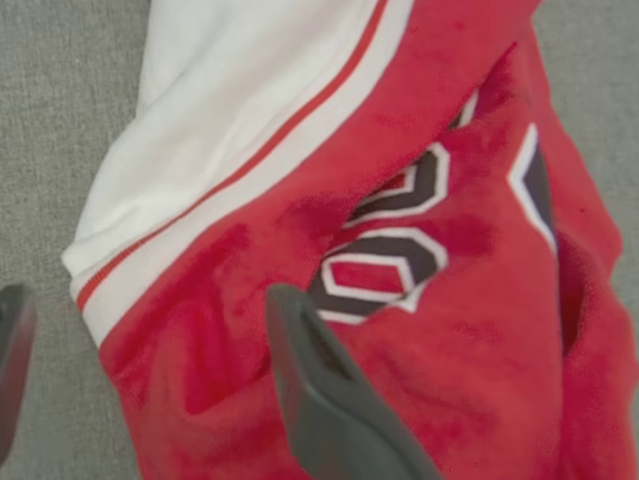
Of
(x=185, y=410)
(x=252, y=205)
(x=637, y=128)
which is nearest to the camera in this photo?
(x=185, y=410)

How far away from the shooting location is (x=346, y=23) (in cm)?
17.5

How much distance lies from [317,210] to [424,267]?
3.0 centimetres

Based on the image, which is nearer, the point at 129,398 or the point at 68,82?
the point at 129,398

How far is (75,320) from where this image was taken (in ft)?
0.530

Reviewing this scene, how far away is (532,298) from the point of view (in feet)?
0.437

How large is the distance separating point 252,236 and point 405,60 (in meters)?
0.064

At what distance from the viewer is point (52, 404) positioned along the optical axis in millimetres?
156

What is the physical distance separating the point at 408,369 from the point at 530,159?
0.210ft

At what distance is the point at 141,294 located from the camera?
0.142 meters

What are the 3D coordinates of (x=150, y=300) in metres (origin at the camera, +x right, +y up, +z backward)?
(-0.042, -0.015, -0.141)

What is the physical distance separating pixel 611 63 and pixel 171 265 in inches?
8.50

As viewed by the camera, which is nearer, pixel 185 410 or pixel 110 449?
pixel 185 410

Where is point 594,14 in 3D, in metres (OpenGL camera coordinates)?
(0.108, 0.092, -0.279)

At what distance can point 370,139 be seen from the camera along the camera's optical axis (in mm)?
164

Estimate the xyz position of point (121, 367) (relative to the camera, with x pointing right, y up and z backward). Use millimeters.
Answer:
(-50, -33, -143)

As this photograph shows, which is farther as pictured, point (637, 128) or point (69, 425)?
point (637, 128)

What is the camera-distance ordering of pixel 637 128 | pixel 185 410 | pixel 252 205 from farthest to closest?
pixel 637 128, pixel 252 205, pixel 185 410

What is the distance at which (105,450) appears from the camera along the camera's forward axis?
159mm

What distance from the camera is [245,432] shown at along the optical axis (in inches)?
4.97

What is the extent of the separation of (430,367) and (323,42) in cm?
9.7

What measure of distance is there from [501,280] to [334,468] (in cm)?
6.6

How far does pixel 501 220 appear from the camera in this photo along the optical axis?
0.465ft
